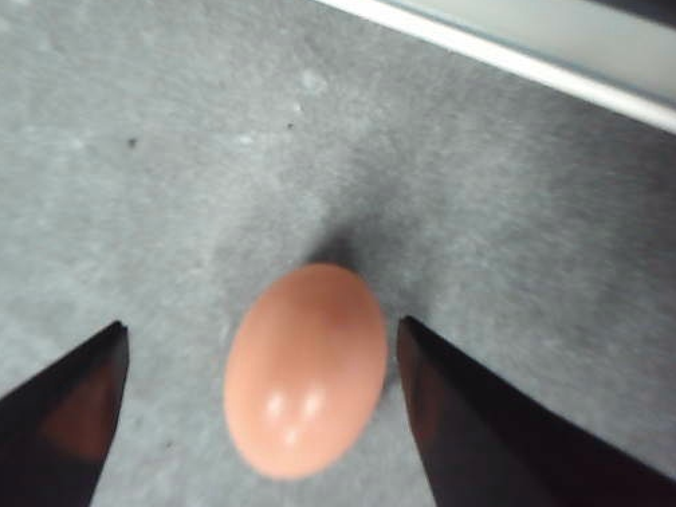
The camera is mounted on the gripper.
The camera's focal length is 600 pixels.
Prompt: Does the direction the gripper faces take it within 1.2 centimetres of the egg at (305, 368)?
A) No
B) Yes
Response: A

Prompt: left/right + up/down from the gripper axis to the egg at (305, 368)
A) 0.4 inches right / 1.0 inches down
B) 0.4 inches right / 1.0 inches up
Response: A

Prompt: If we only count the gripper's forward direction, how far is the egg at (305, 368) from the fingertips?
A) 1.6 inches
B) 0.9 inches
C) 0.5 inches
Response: B

